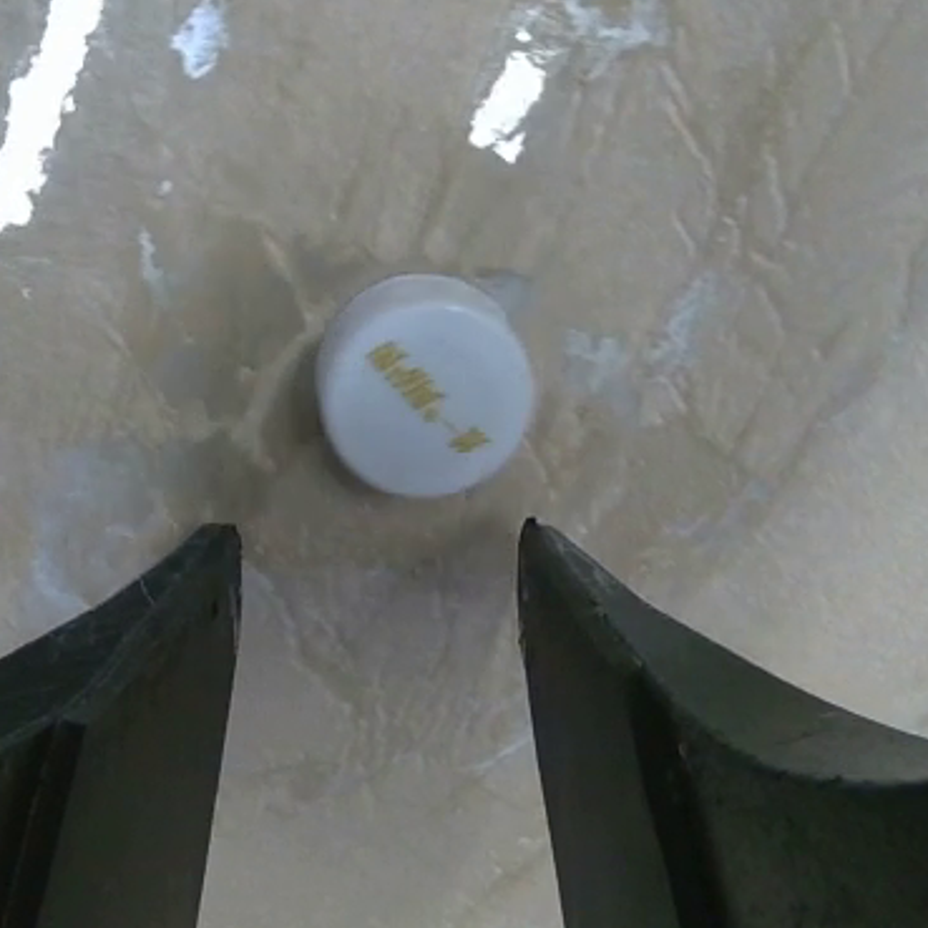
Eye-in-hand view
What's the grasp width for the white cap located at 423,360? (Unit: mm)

I'd say 29 mm.

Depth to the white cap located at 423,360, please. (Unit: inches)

Roughly 5 in from the viewpoint.

